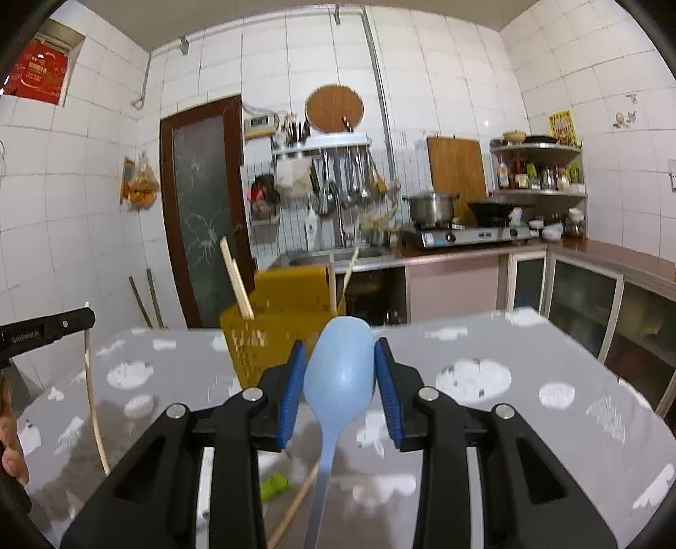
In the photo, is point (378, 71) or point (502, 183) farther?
point (502, 183)

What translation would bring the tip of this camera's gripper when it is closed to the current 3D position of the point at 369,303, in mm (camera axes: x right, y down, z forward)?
(167, 111, 1303)

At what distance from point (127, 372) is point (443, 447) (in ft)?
1.849

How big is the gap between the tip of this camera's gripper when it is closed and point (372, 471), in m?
0.172

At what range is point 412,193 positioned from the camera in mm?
1567

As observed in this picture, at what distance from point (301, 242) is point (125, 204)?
1.307 meters

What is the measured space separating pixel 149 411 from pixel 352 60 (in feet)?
6.620

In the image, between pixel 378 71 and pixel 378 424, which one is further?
pixel 378 71

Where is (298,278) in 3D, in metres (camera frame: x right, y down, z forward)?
(-0.056, 0.002, 0.352)

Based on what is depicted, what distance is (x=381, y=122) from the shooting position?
1.449 meters

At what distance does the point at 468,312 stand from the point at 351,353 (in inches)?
52.03

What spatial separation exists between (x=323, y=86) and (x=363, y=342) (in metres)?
1.760

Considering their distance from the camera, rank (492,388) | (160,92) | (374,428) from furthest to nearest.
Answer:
(160,92), (492,388), (374,428)

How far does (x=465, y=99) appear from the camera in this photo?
142.3 cm

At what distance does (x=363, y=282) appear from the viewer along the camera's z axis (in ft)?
3.847

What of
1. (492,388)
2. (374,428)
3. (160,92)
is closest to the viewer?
(374,428)

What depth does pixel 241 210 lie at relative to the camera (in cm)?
153.1

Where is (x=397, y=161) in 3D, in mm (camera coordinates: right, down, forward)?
(374, -733, 1514)

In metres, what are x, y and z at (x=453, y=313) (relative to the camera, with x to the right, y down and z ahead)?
(0.580, 0.184, 1.222)

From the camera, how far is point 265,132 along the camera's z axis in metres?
1.380

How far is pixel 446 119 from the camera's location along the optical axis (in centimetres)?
145.9

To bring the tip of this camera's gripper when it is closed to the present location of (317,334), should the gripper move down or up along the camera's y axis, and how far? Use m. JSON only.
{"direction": "down", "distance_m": 0.028}

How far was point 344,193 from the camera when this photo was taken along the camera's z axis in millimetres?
1478

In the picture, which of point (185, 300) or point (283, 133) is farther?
point (185, 300)

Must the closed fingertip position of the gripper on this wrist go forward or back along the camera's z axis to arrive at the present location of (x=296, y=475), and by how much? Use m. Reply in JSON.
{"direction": "forward", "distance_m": 0.072}

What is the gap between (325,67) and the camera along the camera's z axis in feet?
4.345

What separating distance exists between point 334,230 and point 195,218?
945 mm
